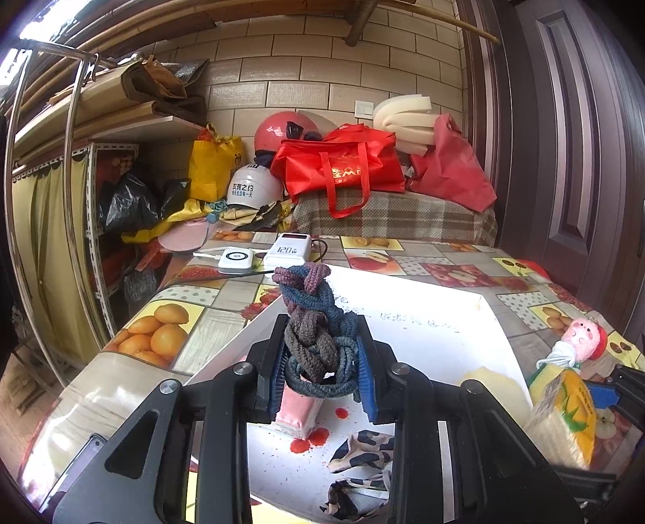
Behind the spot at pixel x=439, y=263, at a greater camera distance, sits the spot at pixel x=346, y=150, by 0.178 meters.
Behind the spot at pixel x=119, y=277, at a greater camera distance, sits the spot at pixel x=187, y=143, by 0.128 meters.
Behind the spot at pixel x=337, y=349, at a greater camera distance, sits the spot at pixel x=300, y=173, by 0.609 meters.
